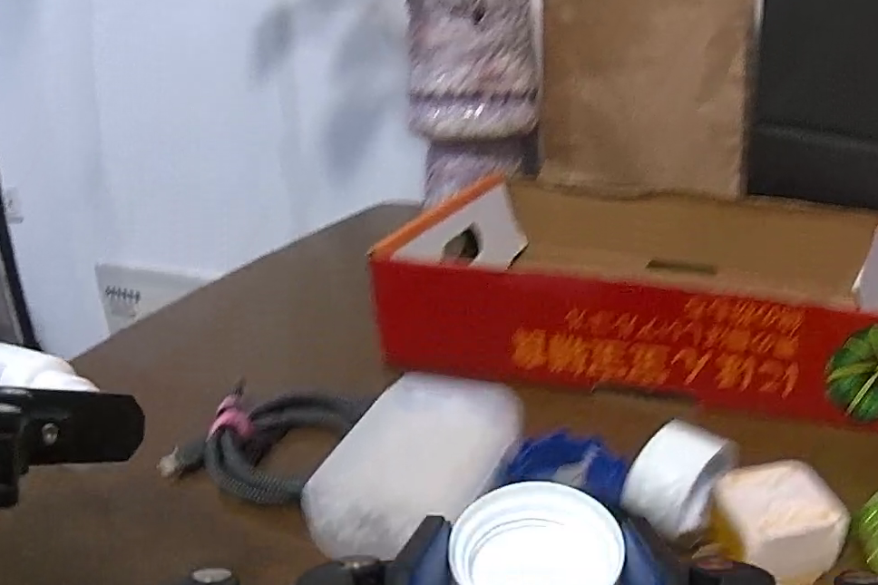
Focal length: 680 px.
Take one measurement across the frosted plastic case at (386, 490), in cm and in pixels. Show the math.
Actual span ≈ 10.2 cm
Edges: (325, 552), (494, 383)
Apparent span = √((494 − 325)² + (552 − 383)²) = 239 px
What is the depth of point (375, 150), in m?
0.79
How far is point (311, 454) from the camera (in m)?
0.32
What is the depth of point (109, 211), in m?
1.05
